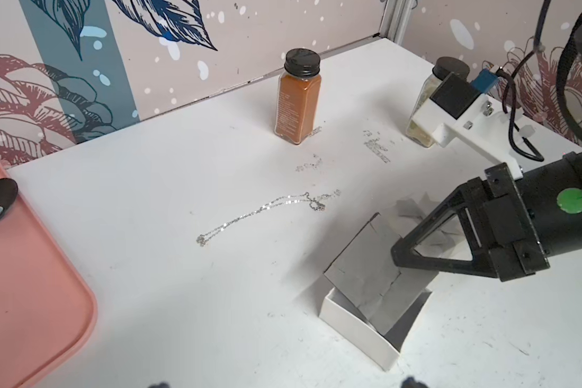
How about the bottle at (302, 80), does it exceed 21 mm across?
yes
